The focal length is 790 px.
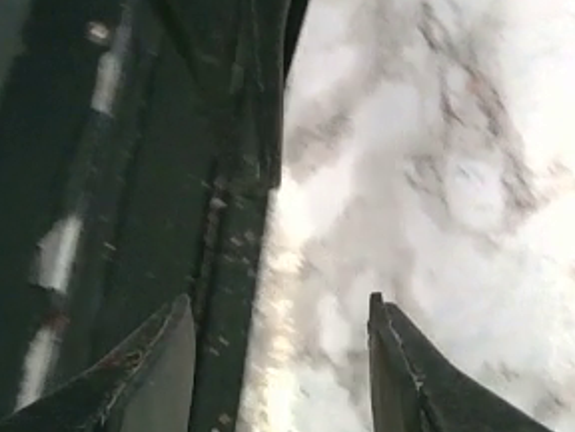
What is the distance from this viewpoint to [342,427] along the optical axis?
0.31 meters

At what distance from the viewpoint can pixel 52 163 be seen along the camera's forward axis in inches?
15.53

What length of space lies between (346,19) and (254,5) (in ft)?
0.76

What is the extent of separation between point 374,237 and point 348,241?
0.46 inches

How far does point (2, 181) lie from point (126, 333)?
109 millimetres

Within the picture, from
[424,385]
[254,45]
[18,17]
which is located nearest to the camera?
[424,385]

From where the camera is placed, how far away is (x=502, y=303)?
322 millimetres

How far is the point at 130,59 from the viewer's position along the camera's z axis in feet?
1.36

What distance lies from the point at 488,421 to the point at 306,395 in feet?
0.78

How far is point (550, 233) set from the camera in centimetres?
33.1

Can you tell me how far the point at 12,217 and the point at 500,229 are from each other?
231 mm

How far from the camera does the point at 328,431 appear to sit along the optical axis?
0.31 meters

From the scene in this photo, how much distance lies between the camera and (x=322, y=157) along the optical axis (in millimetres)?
369

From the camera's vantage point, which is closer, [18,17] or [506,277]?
[506,277]

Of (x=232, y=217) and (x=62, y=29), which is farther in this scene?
(x=62, y=29)

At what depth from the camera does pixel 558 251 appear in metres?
0.33

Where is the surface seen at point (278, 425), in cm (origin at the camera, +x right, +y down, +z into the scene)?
(-0.4, 8.5, 31.8)

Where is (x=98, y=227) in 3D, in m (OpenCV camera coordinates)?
(-0.089, 0.005, 0.375)

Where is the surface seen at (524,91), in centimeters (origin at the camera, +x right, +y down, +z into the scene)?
(11.1, -5.8, 36.3)

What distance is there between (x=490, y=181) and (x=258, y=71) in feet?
0.62

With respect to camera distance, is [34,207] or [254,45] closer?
[254,45]

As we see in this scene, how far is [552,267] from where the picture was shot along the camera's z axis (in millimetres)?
324

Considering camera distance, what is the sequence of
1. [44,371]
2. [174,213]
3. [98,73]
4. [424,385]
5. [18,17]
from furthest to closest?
[18,17]
[98,73]
[174,213]
[44,371]
[424,385]
